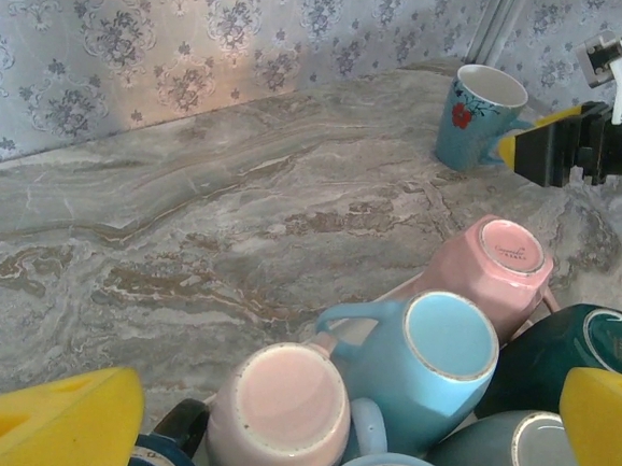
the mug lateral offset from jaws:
Right 5.4 in.
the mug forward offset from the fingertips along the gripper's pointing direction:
15.2 in.
